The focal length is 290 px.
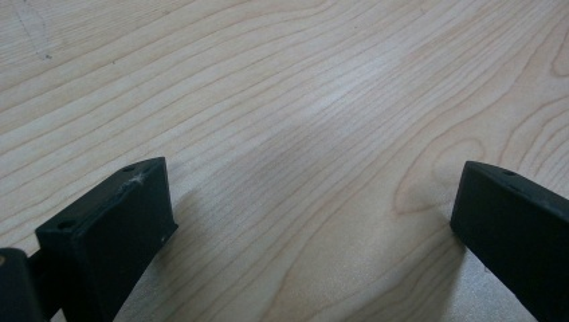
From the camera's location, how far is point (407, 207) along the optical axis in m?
0.098

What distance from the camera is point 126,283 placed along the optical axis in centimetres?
6.6

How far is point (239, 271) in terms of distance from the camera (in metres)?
0.090

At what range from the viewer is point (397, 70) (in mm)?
123

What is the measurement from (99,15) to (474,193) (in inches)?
6.65

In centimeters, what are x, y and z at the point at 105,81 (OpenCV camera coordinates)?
(-7.5, -3.3, 12.1)

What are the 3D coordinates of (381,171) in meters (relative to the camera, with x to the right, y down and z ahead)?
(0.035, 0.003, 0.104)

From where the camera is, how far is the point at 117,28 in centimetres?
13.3

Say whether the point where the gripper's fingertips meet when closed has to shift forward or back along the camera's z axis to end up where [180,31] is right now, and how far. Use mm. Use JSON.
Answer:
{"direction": "forward", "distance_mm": 19}

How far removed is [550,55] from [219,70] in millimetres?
144

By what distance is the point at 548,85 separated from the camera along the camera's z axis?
0.120 metres

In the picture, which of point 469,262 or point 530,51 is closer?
point 469,262

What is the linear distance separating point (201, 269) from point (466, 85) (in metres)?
0.124

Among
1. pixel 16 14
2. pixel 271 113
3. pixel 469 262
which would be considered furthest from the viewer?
pixel 16 14

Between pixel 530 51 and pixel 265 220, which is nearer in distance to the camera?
pixel 265 220

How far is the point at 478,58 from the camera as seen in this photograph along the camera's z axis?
0.412ft

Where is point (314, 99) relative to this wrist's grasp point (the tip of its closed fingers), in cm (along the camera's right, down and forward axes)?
(0.2, -3.2, 0.3)

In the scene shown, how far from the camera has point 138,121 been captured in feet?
0.369

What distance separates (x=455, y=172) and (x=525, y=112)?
0.043 m

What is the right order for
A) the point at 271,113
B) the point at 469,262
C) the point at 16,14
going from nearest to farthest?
the point at 469,262, the point at 271,113, the point at 16,14

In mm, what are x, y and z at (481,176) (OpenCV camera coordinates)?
(50, 4, 74)

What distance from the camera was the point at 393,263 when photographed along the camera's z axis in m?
0.091

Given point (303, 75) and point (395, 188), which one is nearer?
point (395, 188)

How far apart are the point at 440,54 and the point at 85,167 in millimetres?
150

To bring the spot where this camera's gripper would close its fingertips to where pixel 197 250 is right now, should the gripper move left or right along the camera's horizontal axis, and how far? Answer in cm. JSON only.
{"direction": "left", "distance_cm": 3.7}

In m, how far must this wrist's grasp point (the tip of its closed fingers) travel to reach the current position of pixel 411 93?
0.055

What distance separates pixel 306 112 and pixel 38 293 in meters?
0.092
